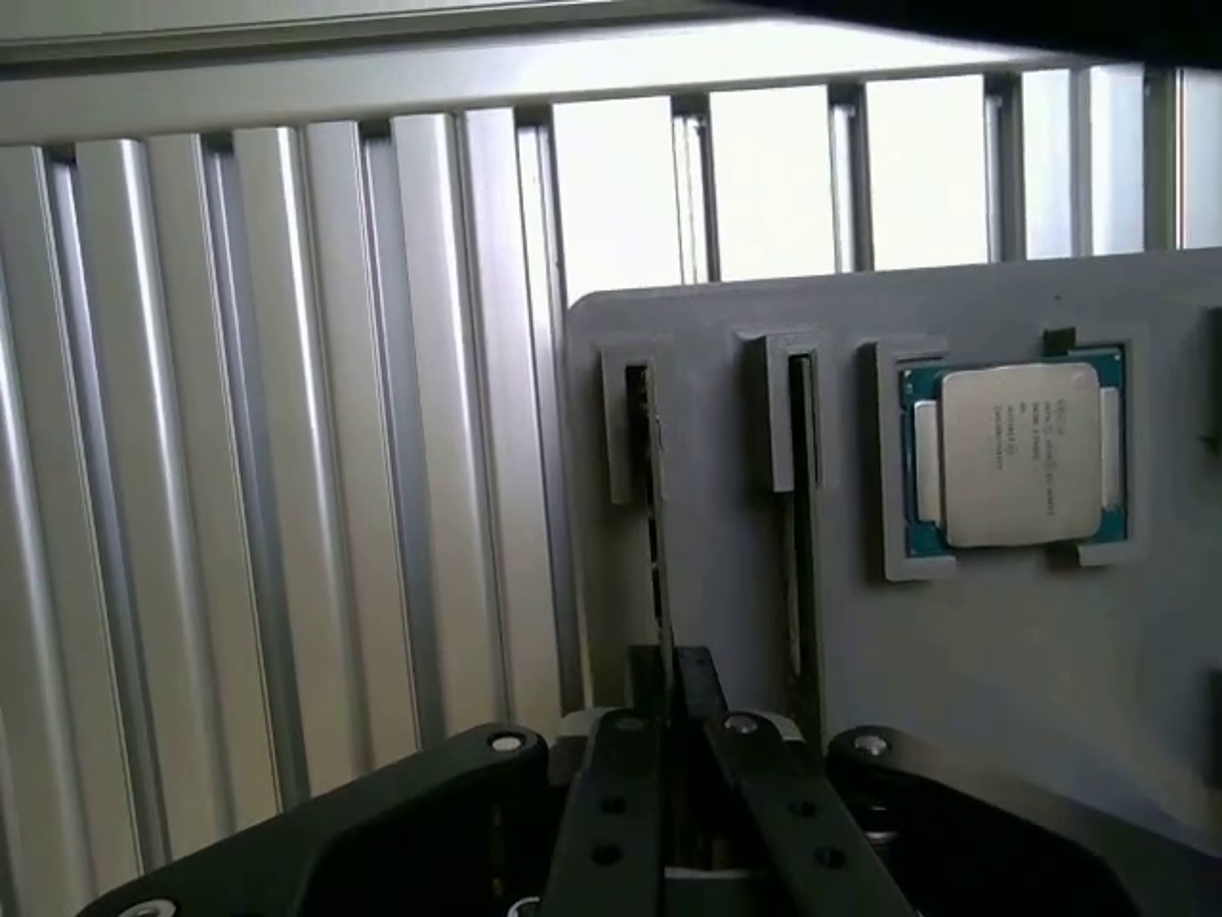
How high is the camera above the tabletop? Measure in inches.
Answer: 7.6 in
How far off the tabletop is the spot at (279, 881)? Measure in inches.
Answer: 4.8 in
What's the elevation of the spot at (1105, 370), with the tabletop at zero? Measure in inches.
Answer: 0.8 in
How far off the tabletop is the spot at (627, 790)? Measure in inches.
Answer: 4.1 in
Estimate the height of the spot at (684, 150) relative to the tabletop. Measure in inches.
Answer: 0.0 in
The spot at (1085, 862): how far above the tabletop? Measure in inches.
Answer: 4.7 in
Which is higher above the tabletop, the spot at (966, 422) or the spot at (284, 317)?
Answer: the spot at (966, 422)
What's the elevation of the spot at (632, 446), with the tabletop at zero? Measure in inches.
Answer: 0.9 in
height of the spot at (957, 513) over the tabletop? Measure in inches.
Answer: 0.8 in
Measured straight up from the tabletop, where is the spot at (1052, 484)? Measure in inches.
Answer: 0.9 in
